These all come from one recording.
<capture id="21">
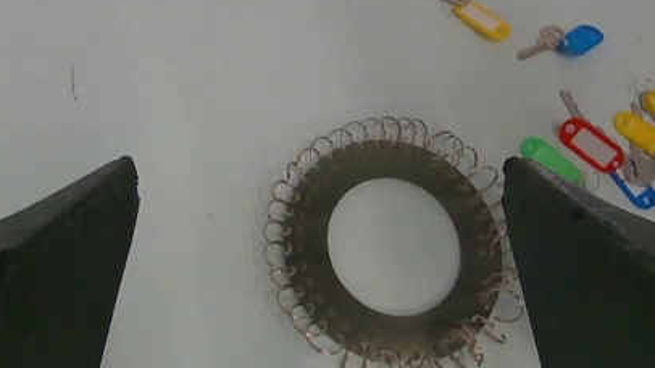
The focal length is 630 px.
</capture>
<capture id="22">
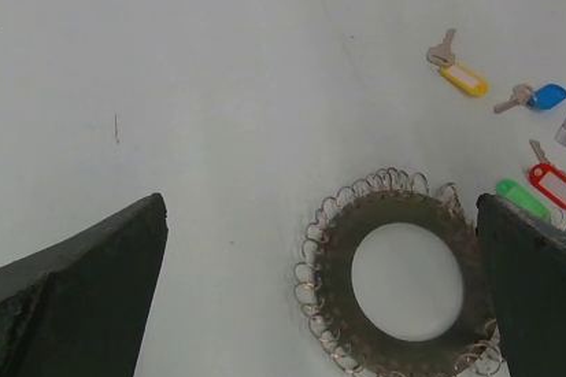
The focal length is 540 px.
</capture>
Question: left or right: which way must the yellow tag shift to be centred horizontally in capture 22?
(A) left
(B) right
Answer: (A)

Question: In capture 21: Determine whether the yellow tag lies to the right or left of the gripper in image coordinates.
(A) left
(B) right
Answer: (B)

